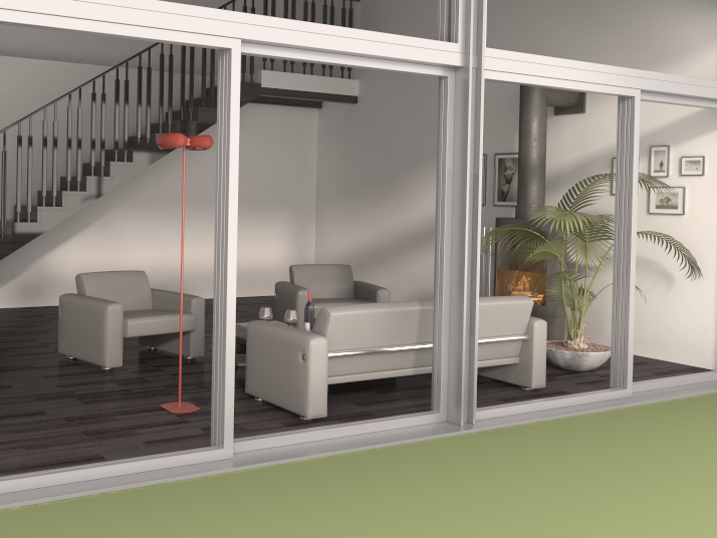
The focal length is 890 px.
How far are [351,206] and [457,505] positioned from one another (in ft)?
26.9

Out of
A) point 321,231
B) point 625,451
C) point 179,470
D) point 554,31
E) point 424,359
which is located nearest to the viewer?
point 179,470

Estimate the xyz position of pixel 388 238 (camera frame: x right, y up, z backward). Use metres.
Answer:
(0.38, 0.40, -11.50)

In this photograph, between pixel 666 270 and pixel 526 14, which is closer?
pixel 666 270

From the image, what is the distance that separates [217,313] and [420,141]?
6642 mm

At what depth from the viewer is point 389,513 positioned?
4058mm

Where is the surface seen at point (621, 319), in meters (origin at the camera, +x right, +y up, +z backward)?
(1.88, -0.36, -6.57)

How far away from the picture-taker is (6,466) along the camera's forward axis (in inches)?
177

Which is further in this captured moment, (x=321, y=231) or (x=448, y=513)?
(x=321, y=231)

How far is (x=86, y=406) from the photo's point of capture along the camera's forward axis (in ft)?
19.1

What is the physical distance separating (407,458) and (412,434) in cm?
43

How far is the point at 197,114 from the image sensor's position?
34.9 feet

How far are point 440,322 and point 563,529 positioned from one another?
1867 mm

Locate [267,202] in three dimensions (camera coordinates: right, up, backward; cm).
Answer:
(-128, 94, -1241)

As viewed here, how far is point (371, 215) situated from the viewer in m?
11.8

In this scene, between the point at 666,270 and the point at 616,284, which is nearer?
the point at 616,284

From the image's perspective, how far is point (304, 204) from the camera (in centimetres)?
1277

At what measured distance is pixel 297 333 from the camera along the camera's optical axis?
5660 mm

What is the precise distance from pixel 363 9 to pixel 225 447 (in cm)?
841

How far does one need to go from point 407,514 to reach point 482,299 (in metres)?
2.57

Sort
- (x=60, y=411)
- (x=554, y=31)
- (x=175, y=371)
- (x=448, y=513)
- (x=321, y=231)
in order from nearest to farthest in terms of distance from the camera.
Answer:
(x=448, y=513) < (x=60, y=411) < (x=175, y=371) < (x=554, y=31) < (x=321, y=231)

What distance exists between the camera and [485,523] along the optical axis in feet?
13.1

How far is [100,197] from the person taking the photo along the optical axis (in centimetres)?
1100
